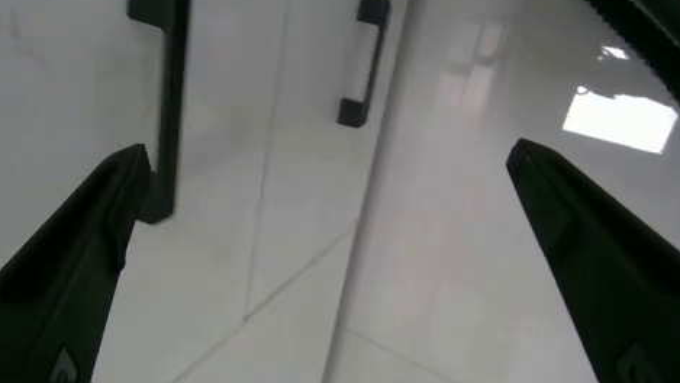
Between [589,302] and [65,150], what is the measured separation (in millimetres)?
163

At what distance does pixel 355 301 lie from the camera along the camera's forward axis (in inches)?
24.90

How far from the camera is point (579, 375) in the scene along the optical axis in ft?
1.878

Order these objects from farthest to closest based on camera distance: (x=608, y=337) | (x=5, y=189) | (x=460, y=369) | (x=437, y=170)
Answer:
(x=460, y=369) > (x=437, y=170) > (x=5, y=189) > (x=608, y=337)

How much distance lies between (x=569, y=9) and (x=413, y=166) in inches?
8.19

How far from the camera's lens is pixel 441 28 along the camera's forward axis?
48.4cm

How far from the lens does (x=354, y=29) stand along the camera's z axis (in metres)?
0.336

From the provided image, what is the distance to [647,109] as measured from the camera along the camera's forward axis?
0.458 meters

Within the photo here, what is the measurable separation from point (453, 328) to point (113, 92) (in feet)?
1.741

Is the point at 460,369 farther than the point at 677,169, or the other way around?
the point at 460,369

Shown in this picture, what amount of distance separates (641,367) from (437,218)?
0.476m

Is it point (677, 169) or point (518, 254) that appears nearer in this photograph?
point (677, 169)

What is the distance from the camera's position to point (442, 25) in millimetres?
483

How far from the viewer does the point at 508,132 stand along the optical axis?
50.5 centimetres

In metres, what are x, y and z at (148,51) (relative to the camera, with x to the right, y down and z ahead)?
(-0.074, -0.054, 0.178)

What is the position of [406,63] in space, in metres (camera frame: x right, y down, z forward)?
(0.070, -0.137, 0.517)

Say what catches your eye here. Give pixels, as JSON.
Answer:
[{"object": "black bar handle", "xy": [173, 83]}]

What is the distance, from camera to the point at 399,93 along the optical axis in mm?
529
